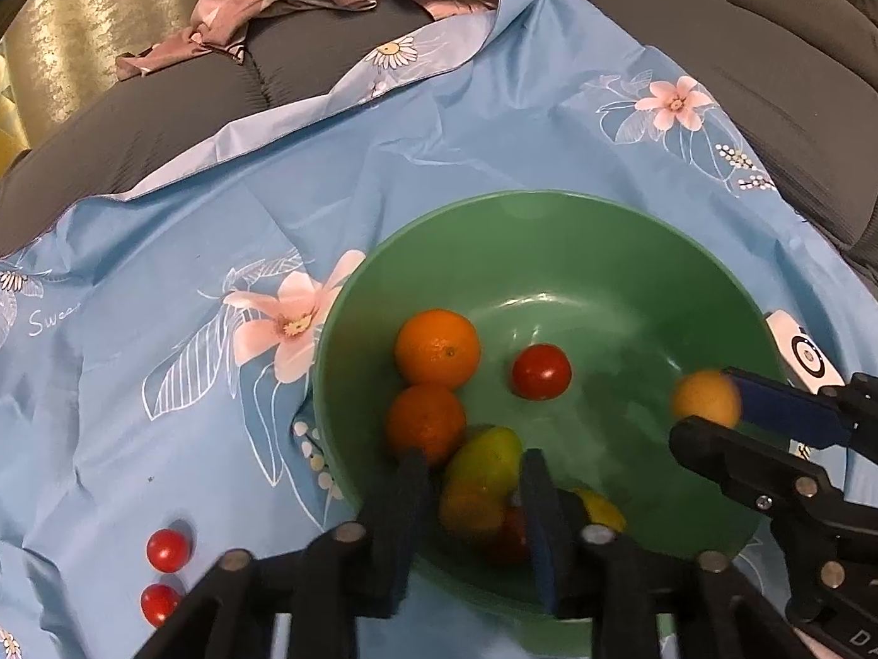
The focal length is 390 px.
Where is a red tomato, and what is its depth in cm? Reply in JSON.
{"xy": [541, 370], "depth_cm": 19.9}
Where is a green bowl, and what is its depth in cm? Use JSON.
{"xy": [597, 279], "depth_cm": 22.8}
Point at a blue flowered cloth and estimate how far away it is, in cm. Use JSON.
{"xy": [146, 345], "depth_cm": 22.1}
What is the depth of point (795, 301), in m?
0.281
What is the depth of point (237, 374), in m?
0.197
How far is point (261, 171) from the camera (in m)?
0.354
